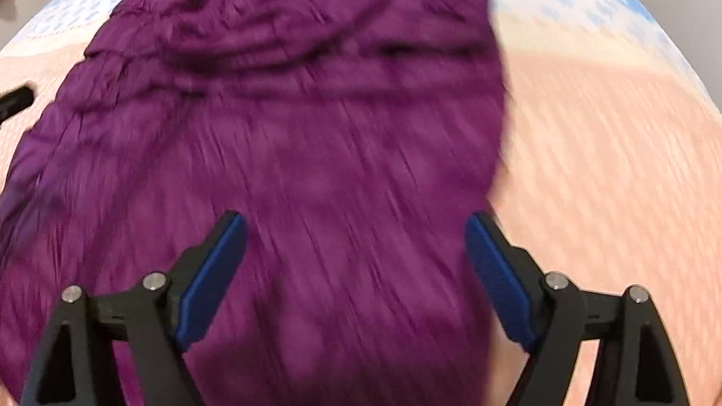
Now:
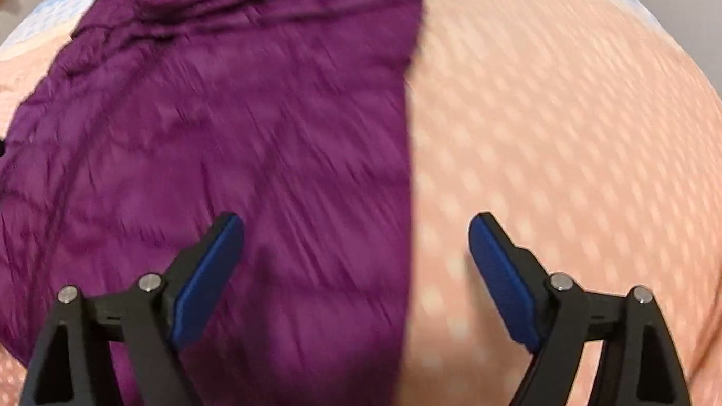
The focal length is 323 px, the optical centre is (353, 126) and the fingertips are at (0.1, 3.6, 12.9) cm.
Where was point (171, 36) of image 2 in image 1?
[202, 93]
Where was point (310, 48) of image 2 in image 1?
[380, 145]
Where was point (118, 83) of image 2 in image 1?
[136, 147]
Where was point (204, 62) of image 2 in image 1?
[245, 144]
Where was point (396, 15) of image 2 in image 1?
[482, 108]
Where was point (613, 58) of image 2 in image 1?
[680, 163]
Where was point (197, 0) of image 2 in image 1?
[235, 51]
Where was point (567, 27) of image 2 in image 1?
[641, 120]
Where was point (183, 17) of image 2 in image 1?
[217, 69]
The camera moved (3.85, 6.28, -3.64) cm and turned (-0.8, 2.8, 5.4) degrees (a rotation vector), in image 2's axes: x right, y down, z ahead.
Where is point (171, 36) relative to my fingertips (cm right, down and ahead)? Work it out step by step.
In image 1: (202, 93)
Lens distortion: too large to triangulate
Estimated depth ≈ 24.3 cm
Right of the camera ≈ -16.0 cm
Down from the camera ≈ -7.9 cm
From the fingertips = (right, down, depth) - fingertips = (-16.0, -7.9, 24.3) - (0.1, 3.6, 12.9) = (-16.1, -11.5, 11.4) cm
If I closed now, would that point be between the fingertips? no
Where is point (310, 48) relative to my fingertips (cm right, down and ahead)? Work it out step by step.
In image 1: (380, 145)
Lens distortion: small
With the camera's turn undone = (380, 145) rotated by (0.8, -2.8, -5.4) degrees = (366, 139)
Shift in y = 139 - 48 = 91 px
Pixels from centre = 139 - 126 = 13 px
Depth = (focal length · move down - pixels from centre · move ahead) / shift = (323 · 6.28 - 13 · (-3.64)) / 91 = (2028.44 - (-47.32)) / 91 = 2075.76 / 91 = 22.8 cm
Right of the camera ≈ -3.2 cm
Down from the camera ≈ -5.7 cm
From the fingertips = (right, down, depth) - fingertips = (-3.2, -5.7, 22.8) - (0.1, 3.6, 12.9) = (-3.3, -9.3, 9.9) cm
If I closed now, would that point be between the fingertips? no
